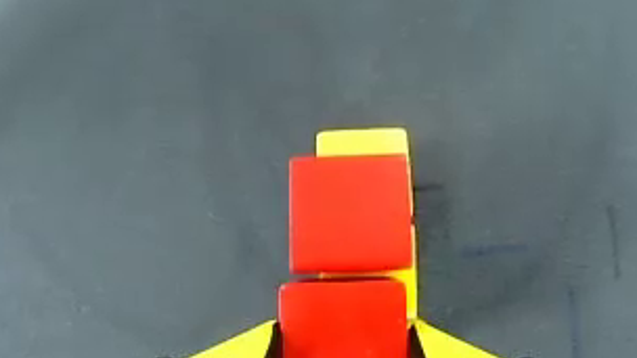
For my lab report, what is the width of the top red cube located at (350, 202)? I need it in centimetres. approx. 3.0 cm
